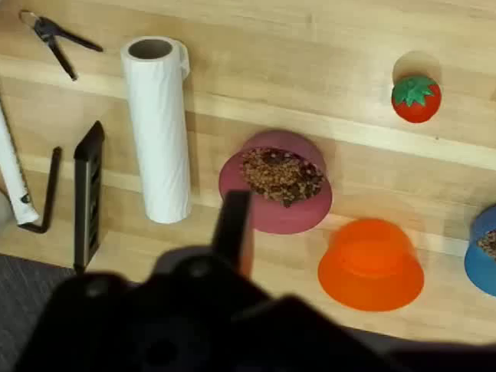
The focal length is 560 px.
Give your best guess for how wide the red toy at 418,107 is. Probably around 4.4 cm.
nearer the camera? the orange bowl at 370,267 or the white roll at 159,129 The white roll is in front.
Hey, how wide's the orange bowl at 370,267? Somewhere near 12.0 cm.
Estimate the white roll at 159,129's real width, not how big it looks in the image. Probably around 5.3 cm.
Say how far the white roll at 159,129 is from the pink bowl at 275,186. Around 14.0 cm.
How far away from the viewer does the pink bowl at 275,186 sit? I'd estimate 61.5 cm.
